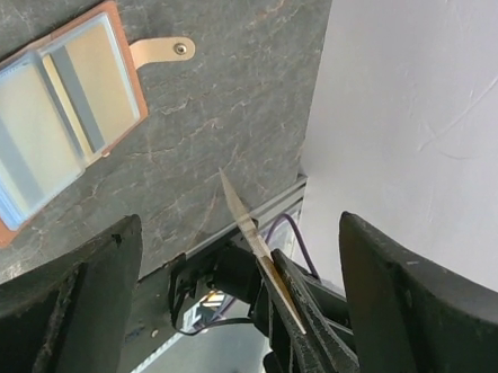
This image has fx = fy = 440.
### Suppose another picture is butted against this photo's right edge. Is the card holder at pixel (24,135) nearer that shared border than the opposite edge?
No

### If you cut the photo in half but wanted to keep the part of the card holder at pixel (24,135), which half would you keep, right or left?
Left

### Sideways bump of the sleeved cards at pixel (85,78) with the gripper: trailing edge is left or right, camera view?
Right

